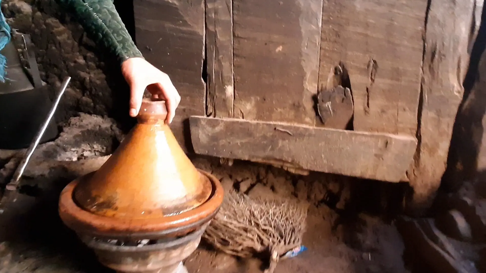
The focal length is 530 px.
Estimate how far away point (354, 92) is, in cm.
111.4
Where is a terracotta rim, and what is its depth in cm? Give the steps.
Position in the image: (137, 226)
Edges: (61, 218), (216, 212)
Apparent span = √((216 − 61)² + (218 − 212)²) = 155 px
Physical span ≈ 24.0 cm
Depth = focal length × physical span / apparent span = 530 × 24.0 / 155 = 82.1 cm
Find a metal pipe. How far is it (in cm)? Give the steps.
Position in the image: (36, 139)
Edges: (8, 190), (69, 76)
Apparent span = √((69 − 8)² + (190 − 76)²) = 129 px
Physical span ≈ 28.2 cm
Depth = focal length × physical span / apparent span = 530 × 28.2 / 129 = 115.9 cm
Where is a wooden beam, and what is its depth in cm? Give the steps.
Position in the image: (306, 147)
Edges: (191, 133), (411, 159)
Apparent span = √((411 − 191)² + (159 − 133)²) = 222 px
Physical span ≈ 48.6 cm
Depth = focal length × physical span / apparent span = 530 × 48.6 / 222 = 116.0 cm
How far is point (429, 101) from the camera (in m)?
1.071
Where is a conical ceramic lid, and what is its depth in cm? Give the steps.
Position in the image: (145, 174)
Edges: (84, 209), (183, 152)
Apparent span = √((183 − 84)² + (209 − 152)²) = 114 px
Physical span ≈ 18.6 cm
Depth = focal length × physical span / apparent span = 530 × 18.6 / 114 = 86.5 cm
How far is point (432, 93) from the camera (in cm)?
106.5
